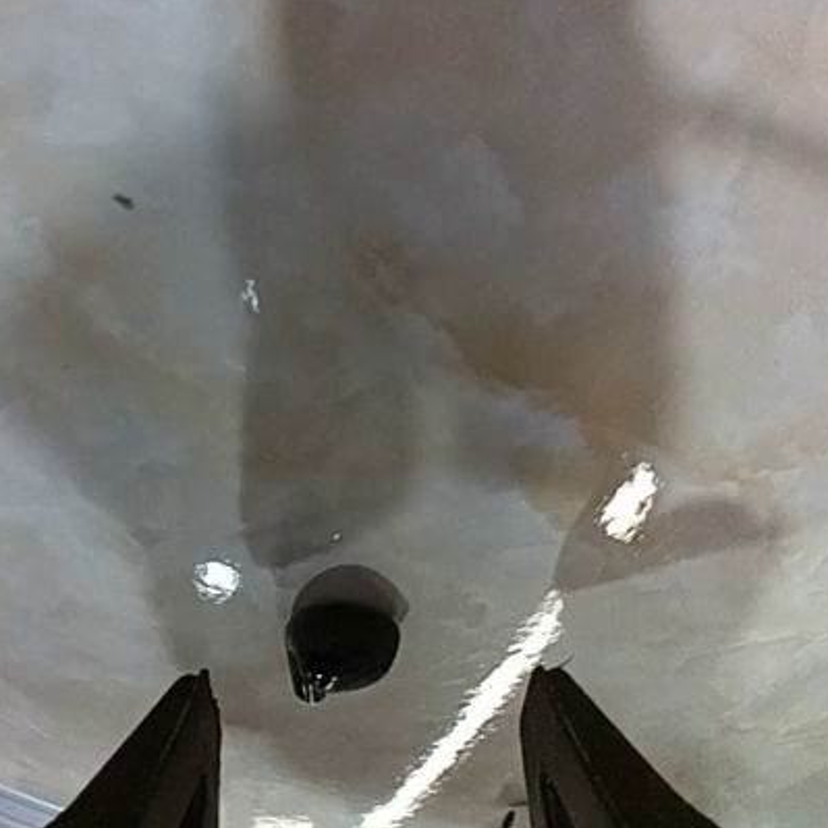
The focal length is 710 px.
Exercise: find the lateral displacement from the fingertips to the black earbud. Answer in a sentence.
=> With respect to the gripper tips, the lateral displacement of the black earbud is 0.4 centimeters to the left.
How far does the hand need to go straight ahead to be even with the black earbud? Answer in a sentence.
=> The forward offset of the black earbud from the gripper's fingertips along the gripper's pointing direction is 1.5 centimeters.
